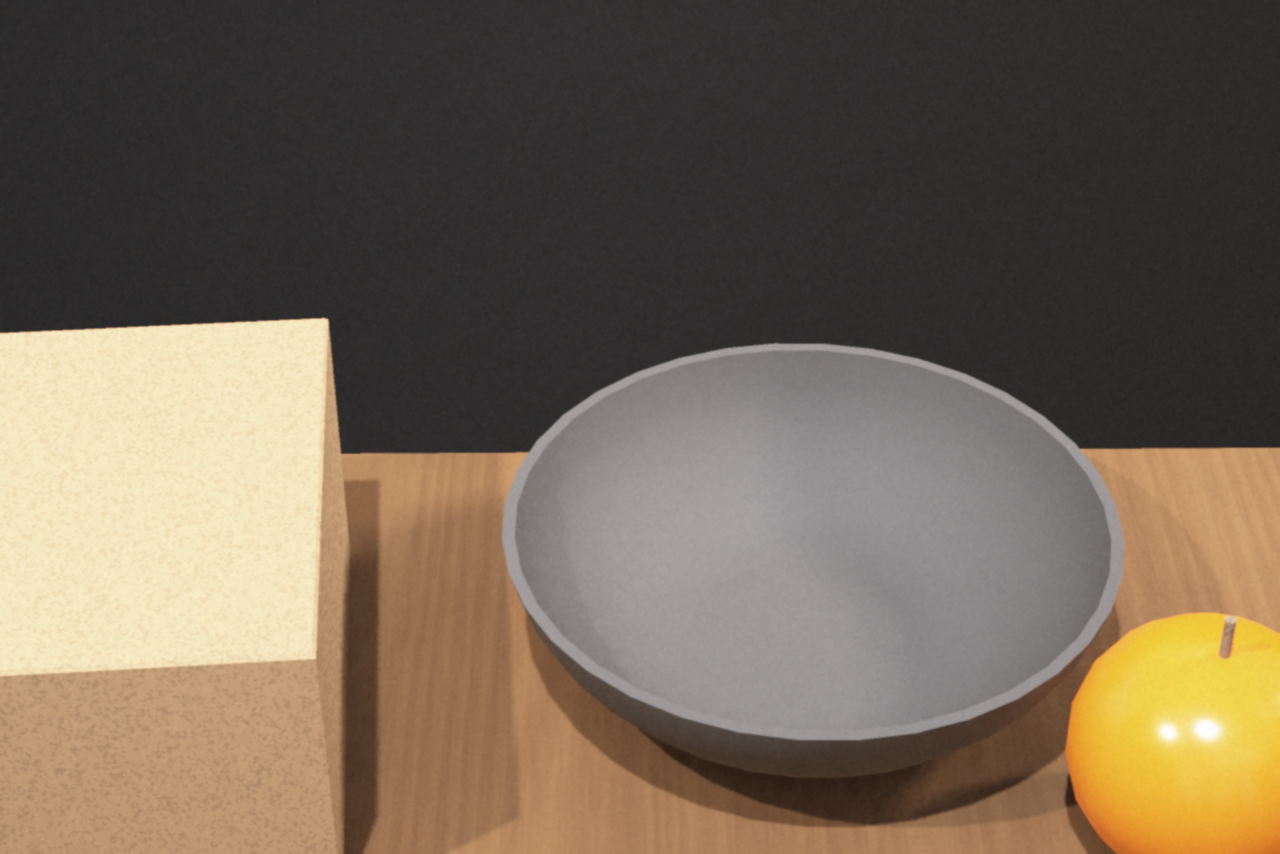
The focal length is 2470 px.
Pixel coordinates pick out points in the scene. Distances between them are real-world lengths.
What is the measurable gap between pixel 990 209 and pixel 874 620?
1.186ft

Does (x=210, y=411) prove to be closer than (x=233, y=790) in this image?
No

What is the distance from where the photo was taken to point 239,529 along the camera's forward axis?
0.532m

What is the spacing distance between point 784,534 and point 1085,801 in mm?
130

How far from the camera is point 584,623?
59.6 centimetres

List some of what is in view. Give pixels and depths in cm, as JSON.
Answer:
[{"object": "bowl", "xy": [812, 556], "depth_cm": 63.3}]

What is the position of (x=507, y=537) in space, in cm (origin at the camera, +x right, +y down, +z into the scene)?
(-3.1, 2.6, 58.0)

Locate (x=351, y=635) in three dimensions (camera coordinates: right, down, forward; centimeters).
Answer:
(-7.2, 5.2, 61.5)

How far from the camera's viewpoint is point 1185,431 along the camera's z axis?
1.007m

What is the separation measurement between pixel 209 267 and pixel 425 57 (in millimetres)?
127

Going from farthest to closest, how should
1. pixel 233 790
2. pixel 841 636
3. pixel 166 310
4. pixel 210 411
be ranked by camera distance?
pixel 166 310
pixel 841 636
pixel 210 411
pixel 233 790

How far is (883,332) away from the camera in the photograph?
976mm

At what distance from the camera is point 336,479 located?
1.962 ft

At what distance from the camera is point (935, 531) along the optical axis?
2.071 feet

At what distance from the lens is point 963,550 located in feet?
2.050

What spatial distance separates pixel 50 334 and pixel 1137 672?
265 mm

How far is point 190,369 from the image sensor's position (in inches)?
22.77

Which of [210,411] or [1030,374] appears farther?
[1030,374]
